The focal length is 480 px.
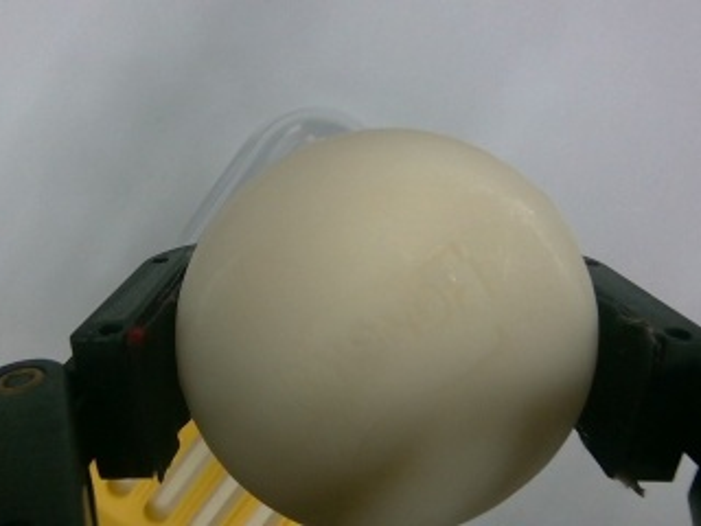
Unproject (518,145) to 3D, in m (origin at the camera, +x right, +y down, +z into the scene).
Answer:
(0.062, -0.043, 0.179)

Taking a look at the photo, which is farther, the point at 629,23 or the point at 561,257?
the point at 629,23

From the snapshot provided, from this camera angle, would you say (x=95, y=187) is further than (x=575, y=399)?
Yes

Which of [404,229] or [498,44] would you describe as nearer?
[404,229]

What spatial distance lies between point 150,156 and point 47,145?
4.1 centimetres

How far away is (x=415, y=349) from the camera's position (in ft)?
0.23

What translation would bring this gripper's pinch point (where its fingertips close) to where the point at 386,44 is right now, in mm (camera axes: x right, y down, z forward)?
(10, -87, 60)

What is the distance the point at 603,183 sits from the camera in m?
0.18

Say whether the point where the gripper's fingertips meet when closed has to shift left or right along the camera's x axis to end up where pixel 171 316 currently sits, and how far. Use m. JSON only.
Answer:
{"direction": "left", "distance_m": 0.033}

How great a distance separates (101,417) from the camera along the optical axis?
0.226 feet

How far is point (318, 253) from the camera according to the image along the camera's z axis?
6.9 centimetres

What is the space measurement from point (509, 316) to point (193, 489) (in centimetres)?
16.1

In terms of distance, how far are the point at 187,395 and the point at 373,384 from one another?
3.2cm

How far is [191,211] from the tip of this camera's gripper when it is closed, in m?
0.10

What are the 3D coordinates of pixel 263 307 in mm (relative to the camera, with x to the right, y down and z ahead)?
(-13, 7, 70)

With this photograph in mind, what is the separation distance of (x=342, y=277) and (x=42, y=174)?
0.541 feet

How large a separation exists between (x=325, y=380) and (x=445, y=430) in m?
0.02

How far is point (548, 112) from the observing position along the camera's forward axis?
0.18 meters

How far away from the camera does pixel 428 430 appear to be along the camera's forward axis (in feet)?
0.24

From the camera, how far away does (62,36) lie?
171 millimetres

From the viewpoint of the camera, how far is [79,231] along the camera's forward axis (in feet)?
0.59

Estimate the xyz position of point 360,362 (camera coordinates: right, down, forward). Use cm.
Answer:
(0.1, 1.5, 7.0)

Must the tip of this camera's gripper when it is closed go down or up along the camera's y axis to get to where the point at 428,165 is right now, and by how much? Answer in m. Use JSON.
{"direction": "up", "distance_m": 0.022}

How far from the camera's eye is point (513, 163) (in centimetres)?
17.9
